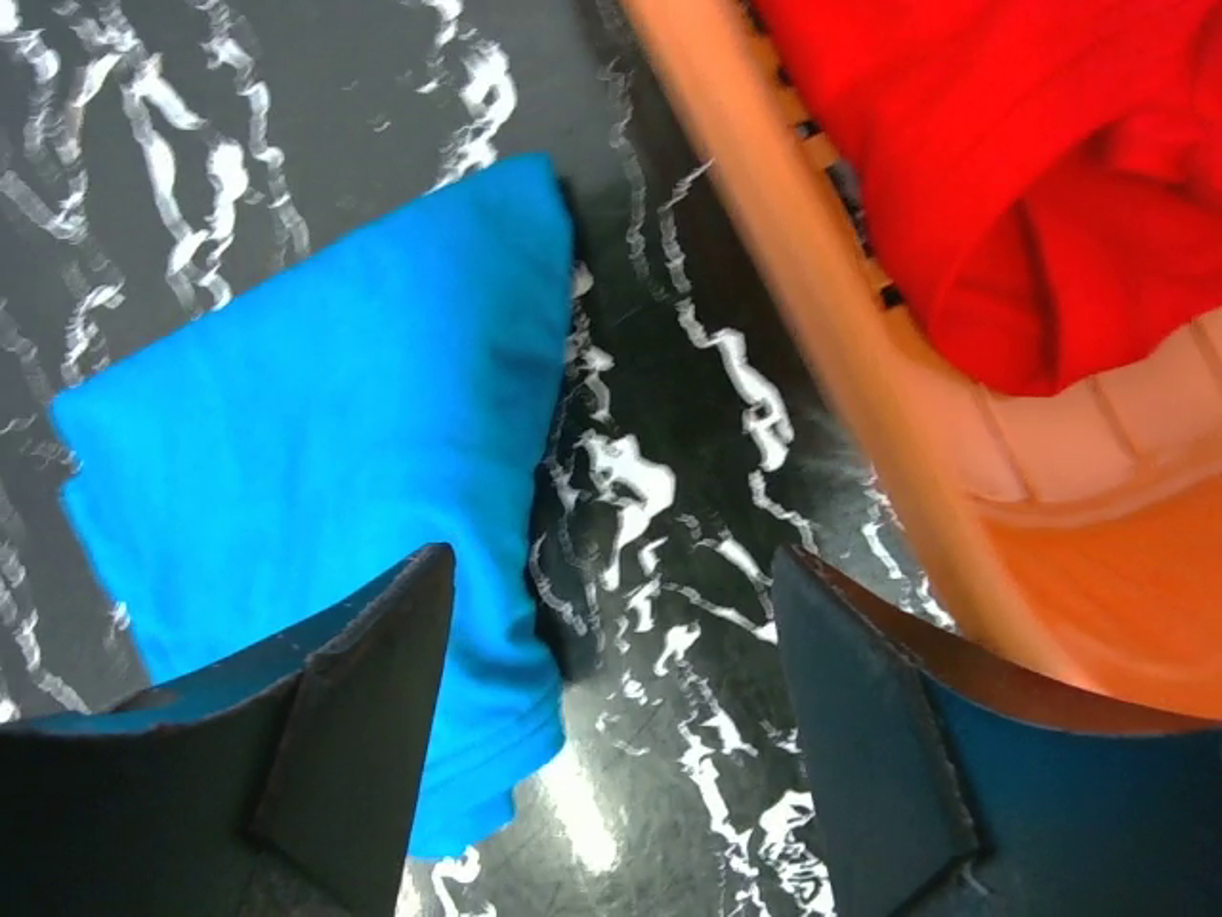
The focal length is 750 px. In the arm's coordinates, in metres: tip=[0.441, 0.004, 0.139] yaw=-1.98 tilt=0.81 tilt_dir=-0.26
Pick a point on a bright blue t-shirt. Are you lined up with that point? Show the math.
Bright blue t-shirt: pixel (306, 497)
Spot straight below the gripper: (668, 495)
Offset right in the picture ≈ -0.123 m
Offset up in the picture ≈ 0.001 m
Picture right, in the arm's axes = (cos(yaw), sin(yaw)) = (cos(-1.98), sin(-1.98)) = (-0.398, -0.917)
Picture up, in the arm's axes = (-sin(yaw), cos(yaw)) = (0.917, -0.398)
Move = offset right · picture right + offset up · picture up = -0.123 · (-0.398, -0.917) + 0.001 · (0.917, -0.398) = (0.050, 0.112) m
Target = tip + move = (0.441, 0.004) + (0.050, 0.112) = (0.491, 0.116) m
Distance to move = √(0.050² + 0.112²) = 0.123 m
Lined up (within 0.02 m)? 0.123 ≥ 0.02, so no
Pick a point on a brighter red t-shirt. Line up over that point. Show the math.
Brighter red t-shirt: pixel (993, 172)
Spot straight below the gripper: (668, 495)
Offset right in the picture ≈ 0.089 m
Offset up in the picture ≈ 0.091 m
Picture right, in the arm's axes = (cos(yaw), sin(yaw)) = (cos(-1.98), sin(-1.98)) = (-0.398, -0.917)
Picture up, in the arm's axes = (-sin(yaw), cos(yaw)) = (0.917, -0.398)
Move = offset right · picture right + offset up · picture up = 0.089 · (-0.398, -0.917) + 0.091 · (0.917, -0.398) = (0.048, -0.118) m
Target = tip + move = (0.441, 0.004) + (0.048, -0.118) = (0.489, -0.114) m
Distance to move = √(0.048² + (-0.118)²) = 0.127 m
Lined up before the move (within 0.02 m)? 0.127 ≥ 0.02, so no
